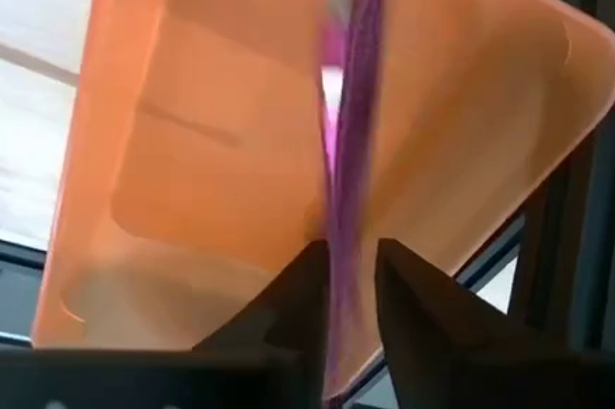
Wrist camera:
Tell me whether the jaws would still fall short of the orange bin @ (206, 193) once pushed 7 inches along their axis. Answer yes or no.
Answer:
No
Operator check: the orange bin @ (206, 193) left or right of TCP?
Answer:
Left
